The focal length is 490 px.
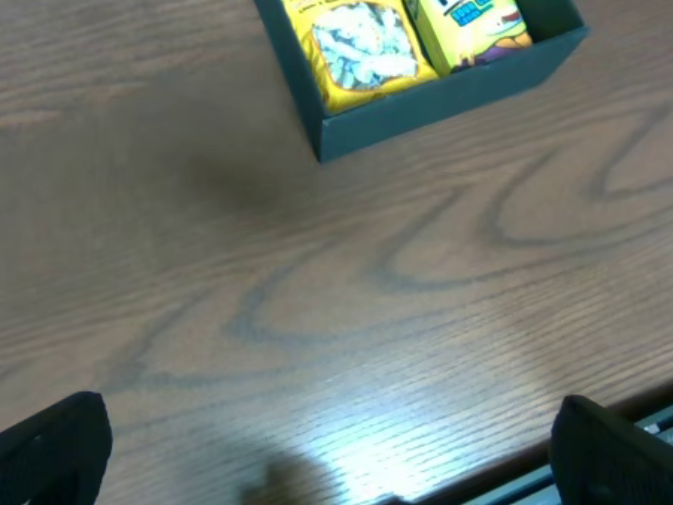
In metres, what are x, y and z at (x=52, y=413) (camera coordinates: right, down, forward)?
(-0.047, 0.027, 0.080)

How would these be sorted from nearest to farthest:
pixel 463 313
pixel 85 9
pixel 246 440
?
pixel 246 440
pixel 463 313
pixel 85 9

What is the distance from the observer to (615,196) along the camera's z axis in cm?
39.5

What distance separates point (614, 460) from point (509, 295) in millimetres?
313

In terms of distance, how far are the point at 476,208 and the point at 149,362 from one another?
27.7 centimetres

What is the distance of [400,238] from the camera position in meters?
0.38

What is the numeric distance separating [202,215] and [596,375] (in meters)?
0.33

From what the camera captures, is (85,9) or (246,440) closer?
(246,440)

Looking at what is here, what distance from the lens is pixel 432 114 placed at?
0.38m

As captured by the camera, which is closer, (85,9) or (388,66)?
(388,66)

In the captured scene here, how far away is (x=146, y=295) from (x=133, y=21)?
0.766ft

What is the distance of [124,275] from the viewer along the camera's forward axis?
0.37m

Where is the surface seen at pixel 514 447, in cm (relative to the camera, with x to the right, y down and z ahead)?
(13.0, 14.2, 35.6)

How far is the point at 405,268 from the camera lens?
376mm

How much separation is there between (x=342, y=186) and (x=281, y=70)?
11.2 centimetres

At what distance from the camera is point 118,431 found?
1.132ft

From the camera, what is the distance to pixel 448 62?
36.9 cm

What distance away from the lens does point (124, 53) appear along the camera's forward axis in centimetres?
39.9

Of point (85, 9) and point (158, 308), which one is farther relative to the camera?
point (85, 9)

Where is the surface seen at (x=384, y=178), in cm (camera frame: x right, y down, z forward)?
(3.8, -5.9, 38.9)

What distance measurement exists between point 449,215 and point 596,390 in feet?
0.56

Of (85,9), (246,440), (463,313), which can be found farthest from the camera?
(85,9)

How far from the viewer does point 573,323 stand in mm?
375
